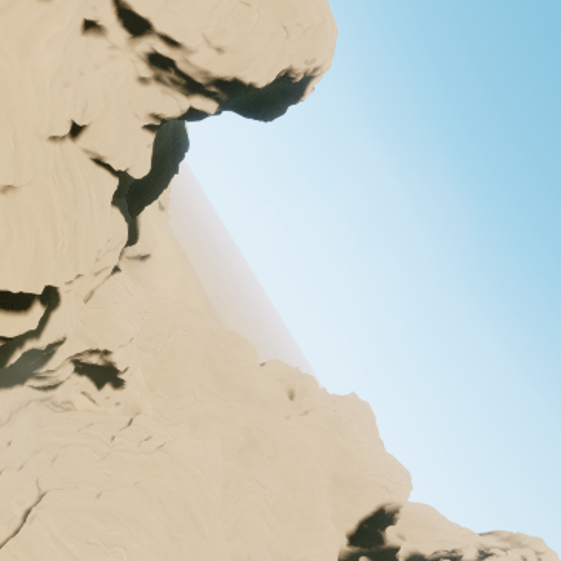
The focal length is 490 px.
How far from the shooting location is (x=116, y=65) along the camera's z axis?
32160mm

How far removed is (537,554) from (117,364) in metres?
65.8

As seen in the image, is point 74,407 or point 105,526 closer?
point 105,526

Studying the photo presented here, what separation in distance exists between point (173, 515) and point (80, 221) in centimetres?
2857

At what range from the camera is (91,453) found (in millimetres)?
48521

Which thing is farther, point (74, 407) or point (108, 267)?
point (74, 407)

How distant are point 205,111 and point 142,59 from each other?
226 inches

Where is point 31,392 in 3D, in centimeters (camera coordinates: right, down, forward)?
(-2520, 1109, 5262)

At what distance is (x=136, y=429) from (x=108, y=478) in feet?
25.6

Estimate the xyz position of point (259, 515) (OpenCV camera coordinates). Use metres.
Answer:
(-2.75, 33.03, 72.87)

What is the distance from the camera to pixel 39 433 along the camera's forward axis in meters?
49.9

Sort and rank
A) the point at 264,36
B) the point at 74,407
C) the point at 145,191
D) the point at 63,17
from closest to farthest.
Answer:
the point at 63,17, the point at 264,36, the point at 74,407, the point at 145,191

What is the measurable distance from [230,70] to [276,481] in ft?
209

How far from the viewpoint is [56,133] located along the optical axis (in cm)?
3020

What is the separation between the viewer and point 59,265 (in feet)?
98.8

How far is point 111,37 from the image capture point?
3095 cm

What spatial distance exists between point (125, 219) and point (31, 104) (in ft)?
64.6

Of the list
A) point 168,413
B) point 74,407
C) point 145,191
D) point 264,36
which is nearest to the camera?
point 264,36

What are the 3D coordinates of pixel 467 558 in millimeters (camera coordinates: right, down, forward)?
(22732, 33247, 60776)

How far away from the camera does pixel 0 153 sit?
2644cm

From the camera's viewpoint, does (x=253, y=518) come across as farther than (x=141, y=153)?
Yes

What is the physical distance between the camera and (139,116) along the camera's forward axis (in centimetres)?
3477

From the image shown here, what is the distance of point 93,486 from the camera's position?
44.5 metres
